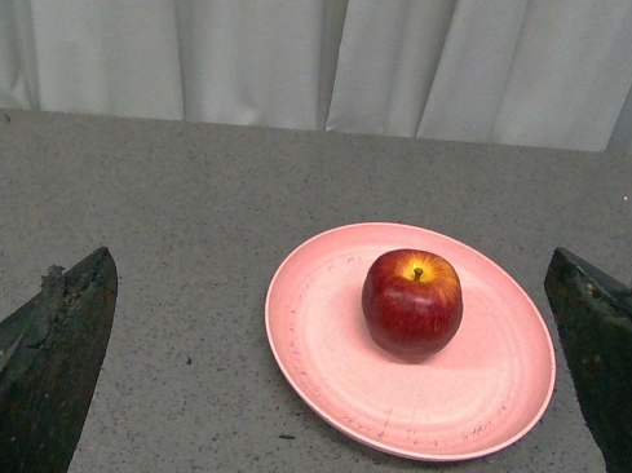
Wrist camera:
lateral correction for the apple @ (412,295):
Right.
distance from fingertips to the plate @ (462,405):
0.34 metres.
approach-axis distance from the fingertips to the apple @ (412,295):
0.20 metres.
